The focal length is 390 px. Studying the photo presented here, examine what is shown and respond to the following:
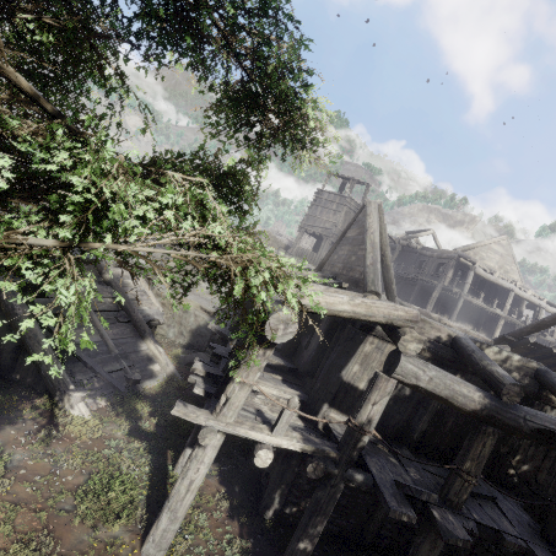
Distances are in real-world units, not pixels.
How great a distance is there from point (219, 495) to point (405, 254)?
105ft

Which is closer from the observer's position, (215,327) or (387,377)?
(387,377)

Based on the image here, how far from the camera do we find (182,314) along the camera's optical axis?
20.3m

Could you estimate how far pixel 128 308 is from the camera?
51.7ft

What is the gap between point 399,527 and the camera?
9.45 metres

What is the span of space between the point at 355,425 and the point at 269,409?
7.74 feet

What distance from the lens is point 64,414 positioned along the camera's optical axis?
10440 mm

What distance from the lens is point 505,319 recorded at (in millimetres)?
30743

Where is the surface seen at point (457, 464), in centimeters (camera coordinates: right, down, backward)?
(341, 355, -735)

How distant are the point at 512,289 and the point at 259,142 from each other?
3014 cm

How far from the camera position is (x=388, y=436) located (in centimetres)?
938

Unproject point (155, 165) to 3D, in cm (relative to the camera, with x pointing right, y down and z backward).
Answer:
(-174, -159, -562)

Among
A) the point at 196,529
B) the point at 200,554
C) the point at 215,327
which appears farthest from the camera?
the point at 215,327

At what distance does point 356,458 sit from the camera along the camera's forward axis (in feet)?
23.5

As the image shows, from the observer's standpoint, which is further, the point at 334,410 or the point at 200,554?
the point at 334,410

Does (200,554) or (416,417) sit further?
(416,417)

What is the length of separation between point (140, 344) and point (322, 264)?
326 inches

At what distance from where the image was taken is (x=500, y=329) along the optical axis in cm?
3063

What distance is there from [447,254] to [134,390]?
89.6 ft

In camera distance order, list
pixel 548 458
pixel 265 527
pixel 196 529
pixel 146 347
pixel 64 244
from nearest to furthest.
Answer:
pixel 64 244 < pixel 196 529 < pixel 265 527 < pixel 548 458 < pixel 146 347

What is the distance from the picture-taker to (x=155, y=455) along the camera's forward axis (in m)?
9.92

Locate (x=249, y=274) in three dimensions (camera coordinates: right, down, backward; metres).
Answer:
(-0.27, -0.03, -3.84)

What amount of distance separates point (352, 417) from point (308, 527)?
2055mm
